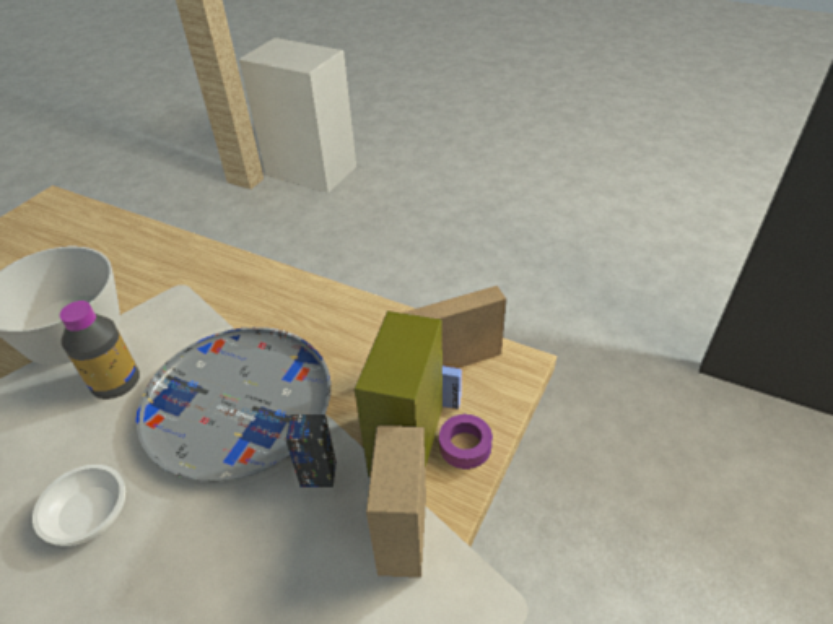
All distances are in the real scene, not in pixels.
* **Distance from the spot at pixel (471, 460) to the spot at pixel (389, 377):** 0.14 m
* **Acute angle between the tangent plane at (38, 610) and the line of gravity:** 90°
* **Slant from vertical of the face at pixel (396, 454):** 90°
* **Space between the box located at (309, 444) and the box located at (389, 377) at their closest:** 0.03 m
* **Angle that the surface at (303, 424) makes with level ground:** 0°
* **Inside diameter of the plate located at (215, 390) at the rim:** 0.19 m
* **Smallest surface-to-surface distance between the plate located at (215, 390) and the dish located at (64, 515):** 0.03 m
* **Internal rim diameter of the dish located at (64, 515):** 0.07 m
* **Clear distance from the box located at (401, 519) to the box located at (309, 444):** 0.05 m
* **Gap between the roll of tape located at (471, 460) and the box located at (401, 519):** 0.04 m
